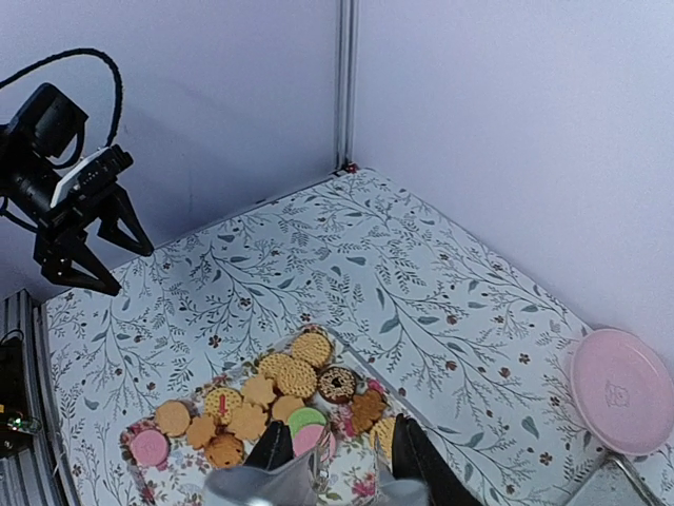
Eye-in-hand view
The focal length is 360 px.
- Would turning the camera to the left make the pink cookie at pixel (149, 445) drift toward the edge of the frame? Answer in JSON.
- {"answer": "no"}
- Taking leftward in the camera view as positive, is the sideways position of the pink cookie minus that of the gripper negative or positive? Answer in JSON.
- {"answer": "positive"}
